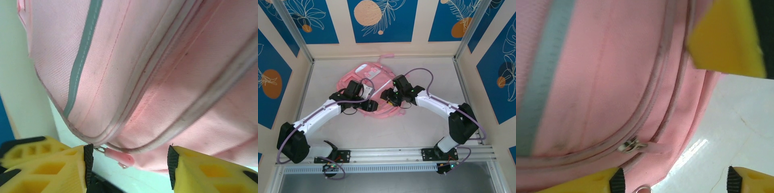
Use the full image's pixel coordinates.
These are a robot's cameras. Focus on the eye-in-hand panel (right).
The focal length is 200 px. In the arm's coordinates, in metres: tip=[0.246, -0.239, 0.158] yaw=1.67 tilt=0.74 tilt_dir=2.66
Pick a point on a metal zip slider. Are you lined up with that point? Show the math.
Metal zip slider: pixel (632, 145)
Spot straight below the gripper: (644, 163)
Offset right in the image: about -0.012 m
Offset up in the image: about 0.013 m
Image right, in the arm's axes = (cos(yaw), sin(yaw)) = (cos(1.67), sin(1.67)) = (-0.099, 0.995)
Image up, in the arm's axes = (-sin(yaw), cos(yaw)) = (-0.995, -0.099)
Move = offset right * image right + offset up * image up = -0.012 * (-0.099, 0.995) + 0.013 * (-0.995, -0.099) = (-0.012, -0.013) m
Goal = tip + move = (0.246, -0.239) + (-0.012, -0.013) = (0.234, -0.252) m
Length of the move = sqrt((-0.012)^2 + (-0.013)^2) = 0.018 m
Lined up (within 0.02 m)? 0.018 < 0.02, so yes
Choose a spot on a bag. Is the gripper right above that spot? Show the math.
Bag: pixel (598, 74)
Spot straight below the gripper: (644, 163)
Offset right in the image: about -0.035 m
Offset up in the image: about 0.054 m
Image right, in the arm's axes = (cos(yaw), sin(yaw)) = (cos(1.67), sin(1.67)) = (-0.099, 0.995)
Image up, in the arm's axes = (-sin(yaw), cos(yaw)) = (-0.995, -0.099)
Move = offset right * image right + offset up * image up = -0.035 * (-0.099, 0.995) + 0.054 * (-0.995, -0.099) = (-0.050, -0.040) m
Goal = tip + move = (0.246, -0.239) + (-0.050, -0.040) = (0.196, -0.279) m
Length of the move = sqrt((-0.050)^2 + (-0.040)^2) = 0.064 m
Lined up (within 0.02 m)? 0.064 >= 0.02, so no
